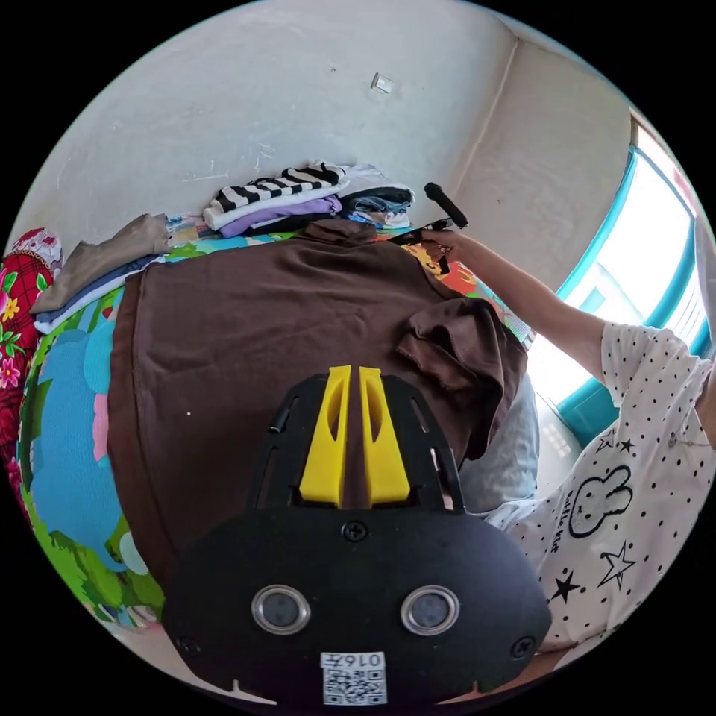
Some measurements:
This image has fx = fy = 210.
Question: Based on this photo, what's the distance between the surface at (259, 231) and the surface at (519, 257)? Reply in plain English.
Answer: Measured point to point, the surface at (259, 231) and the surface at (519, 257) are 77.2 in apart.

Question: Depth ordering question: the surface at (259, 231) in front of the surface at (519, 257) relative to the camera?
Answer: Yes.

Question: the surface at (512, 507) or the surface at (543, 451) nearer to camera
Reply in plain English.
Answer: Measured from the camera, the closer of the surface at (512, 507) and the surface at (543, 451) is the surface at (512, 507).

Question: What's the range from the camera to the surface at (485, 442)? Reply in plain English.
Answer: The distance from the camera to the surface at (485, 442) is 10.9 in.

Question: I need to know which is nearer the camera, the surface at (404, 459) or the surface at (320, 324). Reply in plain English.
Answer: Between the surface at (320, 324) and the surface at (404, 459), the nearer to the camera turns out to be the surface at (404, 459).

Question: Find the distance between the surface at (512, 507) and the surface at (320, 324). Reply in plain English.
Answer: Measured point to point, the surface at (512, 507) and the surface at (320, 324) are 23.9 in apart.

